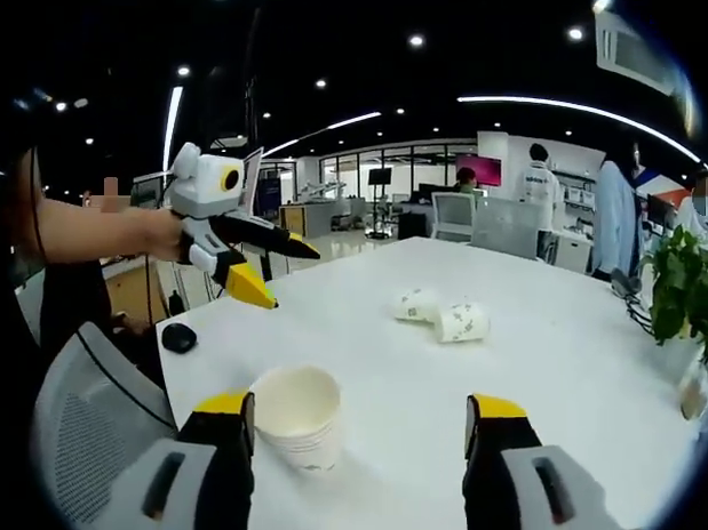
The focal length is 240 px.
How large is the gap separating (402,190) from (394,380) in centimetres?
566.1

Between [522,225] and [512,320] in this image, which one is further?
[522,225]

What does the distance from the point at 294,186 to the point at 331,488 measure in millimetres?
6139

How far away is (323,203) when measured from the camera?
5.157m

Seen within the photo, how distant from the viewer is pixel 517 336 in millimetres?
368

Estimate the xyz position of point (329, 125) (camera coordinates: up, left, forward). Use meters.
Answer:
(2.979, 0.515, 4.473)

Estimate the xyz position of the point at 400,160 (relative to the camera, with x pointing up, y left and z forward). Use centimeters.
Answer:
(254.5, -111.2, 536.8)

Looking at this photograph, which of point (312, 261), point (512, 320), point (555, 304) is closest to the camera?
point (512, 320)

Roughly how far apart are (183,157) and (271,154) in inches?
248.66

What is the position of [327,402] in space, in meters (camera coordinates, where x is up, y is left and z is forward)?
(-0.107, 0.021, 0.165)

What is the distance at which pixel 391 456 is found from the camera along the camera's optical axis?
18.7 centimetres

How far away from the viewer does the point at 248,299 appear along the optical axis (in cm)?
18.6

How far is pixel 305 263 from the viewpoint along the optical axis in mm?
3450

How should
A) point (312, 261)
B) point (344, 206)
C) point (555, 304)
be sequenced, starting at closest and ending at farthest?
point (555, 304) < point (312, 261) < point (344, 206)

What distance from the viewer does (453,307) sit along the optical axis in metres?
0.380

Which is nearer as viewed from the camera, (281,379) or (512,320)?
(281,379)

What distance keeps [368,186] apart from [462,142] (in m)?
2.520

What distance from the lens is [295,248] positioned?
0.302 m

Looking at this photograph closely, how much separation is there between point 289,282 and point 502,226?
133.5cm

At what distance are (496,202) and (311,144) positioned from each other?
5362 millimetres

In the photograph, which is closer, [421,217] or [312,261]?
[312,261]

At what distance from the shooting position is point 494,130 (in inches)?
152.25

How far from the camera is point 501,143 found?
3.821 metres
